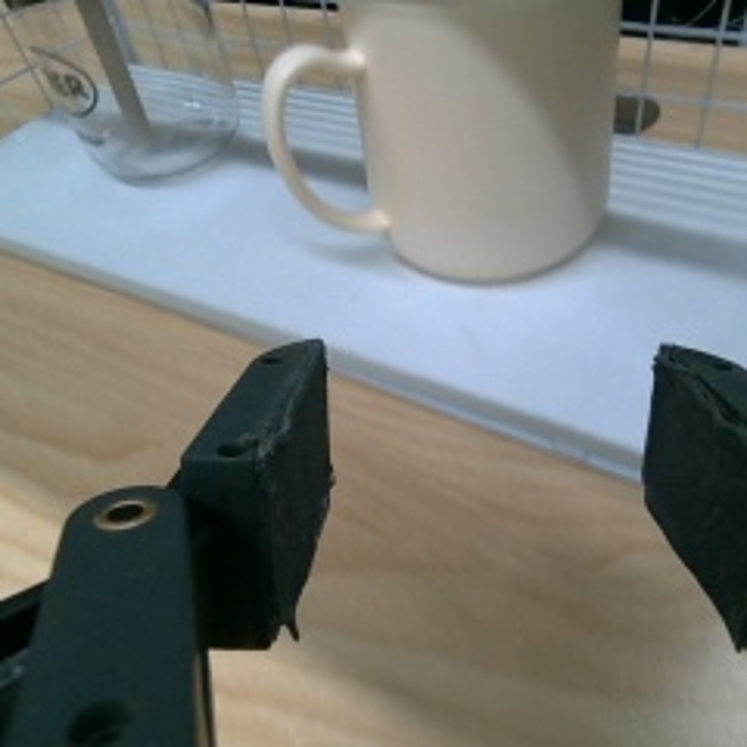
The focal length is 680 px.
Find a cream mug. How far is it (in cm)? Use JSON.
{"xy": [483, 73], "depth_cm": 18.0}
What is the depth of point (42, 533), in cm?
20.4
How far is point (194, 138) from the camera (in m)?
0.288
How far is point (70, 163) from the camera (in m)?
0.323
